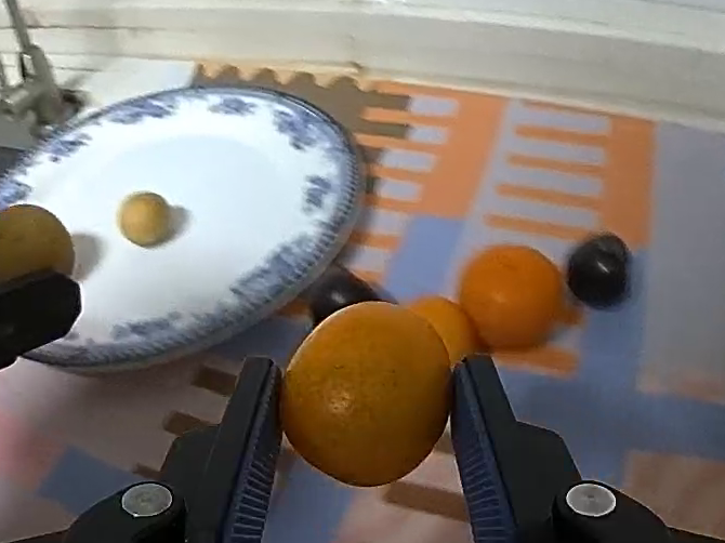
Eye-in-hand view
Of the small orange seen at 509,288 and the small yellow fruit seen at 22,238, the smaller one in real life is the small yellow fruit.
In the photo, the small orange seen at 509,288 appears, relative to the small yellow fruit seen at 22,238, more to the right.
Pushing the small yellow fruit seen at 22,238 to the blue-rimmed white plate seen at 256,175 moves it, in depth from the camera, farther
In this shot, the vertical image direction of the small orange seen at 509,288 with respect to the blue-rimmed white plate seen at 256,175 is down.
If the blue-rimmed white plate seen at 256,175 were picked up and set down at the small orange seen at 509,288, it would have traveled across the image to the right.
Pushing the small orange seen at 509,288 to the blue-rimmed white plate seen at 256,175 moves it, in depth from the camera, farther
